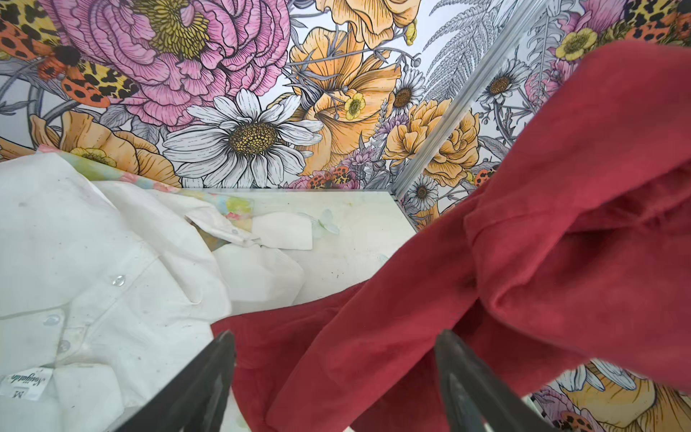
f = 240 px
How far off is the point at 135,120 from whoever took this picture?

0.43 metres.

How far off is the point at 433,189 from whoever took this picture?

0.84 metres.

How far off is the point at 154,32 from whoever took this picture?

0.36 metres.

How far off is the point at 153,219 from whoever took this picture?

0.37 metres.

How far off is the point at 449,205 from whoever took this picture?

0.79 metres.

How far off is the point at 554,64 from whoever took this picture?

0.56 metres.

